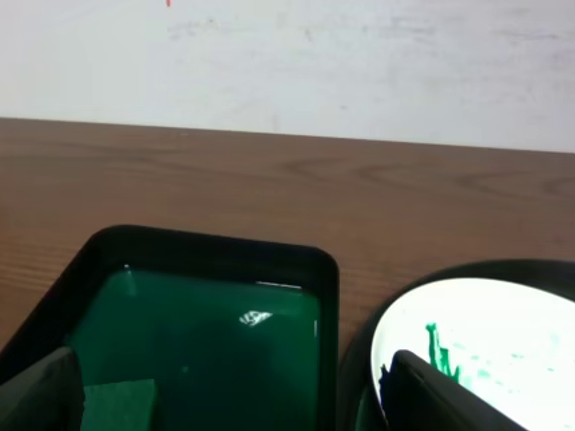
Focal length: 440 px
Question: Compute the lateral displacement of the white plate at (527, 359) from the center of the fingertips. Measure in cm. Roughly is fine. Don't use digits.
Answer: Nineteen centimetres right

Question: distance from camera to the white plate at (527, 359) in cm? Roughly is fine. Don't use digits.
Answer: Twenty-eight centimetres

